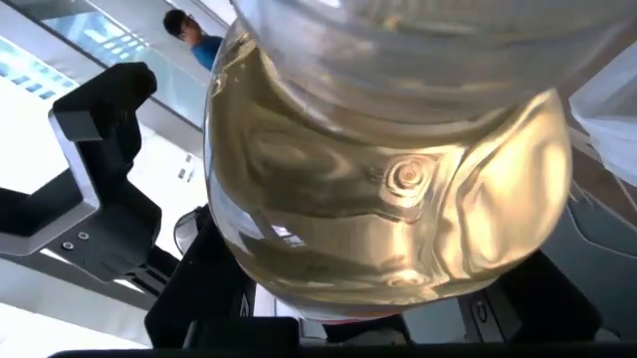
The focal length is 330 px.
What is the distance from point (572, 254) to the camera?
1.087 metres

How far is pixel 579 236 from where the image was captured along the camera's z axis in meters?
1.103

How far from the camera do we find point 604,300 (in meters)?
0.956

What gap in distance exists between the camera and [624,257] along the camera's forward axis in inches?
38.53

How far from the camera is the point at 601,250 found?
3.390 ft

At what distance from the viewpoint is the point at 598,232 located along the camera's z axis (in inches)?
42.08

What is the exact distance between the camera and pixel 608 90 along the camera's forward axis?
42.2 centimetres

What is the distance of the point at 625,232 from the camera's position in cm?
98.6
